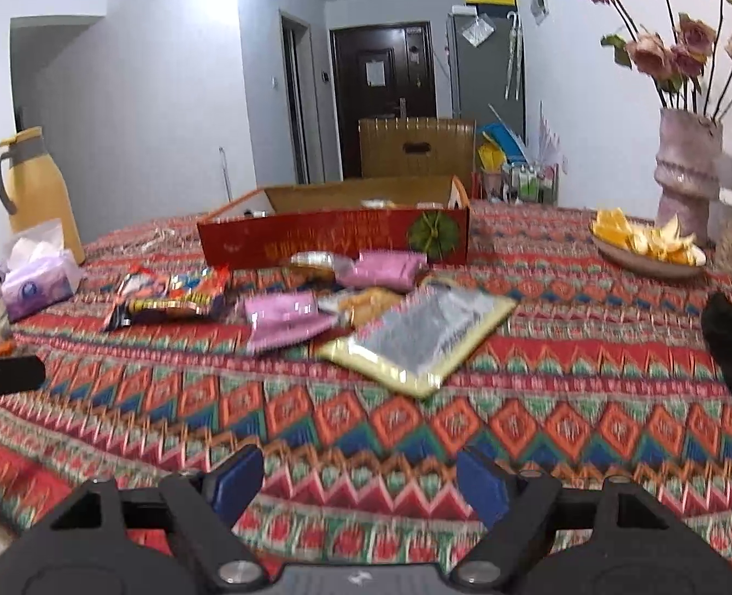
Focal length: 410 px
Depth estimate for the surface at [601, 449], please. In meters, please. Around 0.194 m.
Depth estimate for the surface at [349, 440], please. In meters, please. Around 0.223 m.
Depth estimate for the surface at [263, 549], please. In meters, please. Around 0.158 m.
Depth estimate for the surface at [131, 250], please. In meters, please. Around 0.685 m.
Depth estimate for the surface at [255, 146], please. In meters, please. Around 2.871 m.
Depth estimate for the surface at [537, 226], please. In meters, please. Around 0.600 m.
